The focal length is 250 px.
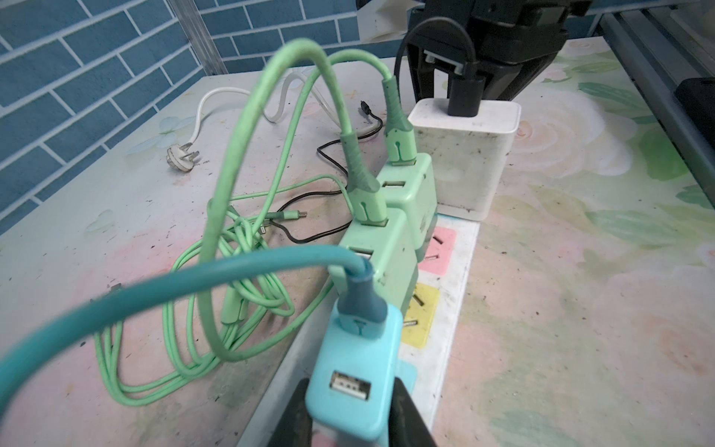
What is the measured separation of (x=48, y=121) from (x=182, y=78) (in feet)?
0.827

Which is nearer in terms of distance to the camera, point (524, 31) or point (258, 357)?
point (524, 31)

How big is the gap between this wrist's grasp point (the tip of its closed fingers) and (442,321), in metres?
0.074

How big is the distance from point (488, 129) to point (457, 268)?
7.5 centimetres

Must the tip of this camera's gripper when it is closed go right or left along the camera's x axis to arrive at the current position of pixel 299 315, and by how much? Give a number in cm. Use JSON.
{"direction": "left", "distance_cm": 3.4}

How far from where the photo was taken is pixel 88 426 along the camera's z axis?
163 millimetres

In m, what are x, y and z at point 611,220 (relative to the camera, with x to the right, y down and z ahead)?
(0.185, -0.016, 0.175)

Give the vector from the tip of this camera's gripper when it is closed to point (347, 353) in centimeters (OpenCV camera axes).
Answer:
(0.1, -1.8, -1.2)

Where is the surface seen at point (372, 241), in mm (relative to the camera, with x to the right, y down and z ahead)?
(10, -1, 107)

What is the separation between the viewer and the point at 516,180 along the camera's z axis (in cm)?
21.2

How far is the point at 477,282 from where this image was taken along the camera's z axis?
168 mm

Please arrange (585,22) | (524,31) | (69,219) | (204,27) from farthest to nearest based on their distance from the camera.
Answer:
(204,27) → (585,22) → (69,219) → (524,31)

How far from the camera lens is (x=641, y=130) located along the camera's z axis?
8.60 inches

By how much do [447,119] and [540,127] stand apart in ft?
0.572

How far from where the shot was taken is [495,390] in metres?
0.133

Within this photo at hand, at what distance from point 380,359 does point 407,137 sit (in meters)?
0.093

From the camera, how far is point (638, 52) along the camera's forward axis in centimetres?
28.5

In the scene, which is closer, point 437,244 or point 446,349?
point 446,349

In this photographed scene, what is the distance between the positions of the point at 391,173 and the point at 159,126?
0.494 metres

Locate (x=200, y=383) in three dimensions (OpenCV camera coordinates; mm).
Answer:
(-96, 85, 165)

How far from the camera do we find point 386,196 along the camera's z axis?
11.8cm

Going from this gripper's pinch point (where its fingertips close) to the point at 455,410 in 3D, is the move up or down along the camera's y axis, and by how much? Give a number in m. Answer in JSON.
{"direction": "down", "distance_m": 0.030}

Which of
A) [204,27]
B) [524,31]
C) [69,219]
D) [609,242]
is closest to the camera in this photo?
[524,31]

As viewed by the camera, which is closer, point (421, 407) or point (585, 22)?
point (421, 407)

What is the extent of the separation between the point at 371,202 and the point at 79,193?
46.3 centimetres

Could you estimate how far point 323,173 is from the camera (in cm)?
26.8

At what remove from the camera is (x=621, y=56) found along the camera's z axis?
301 mm
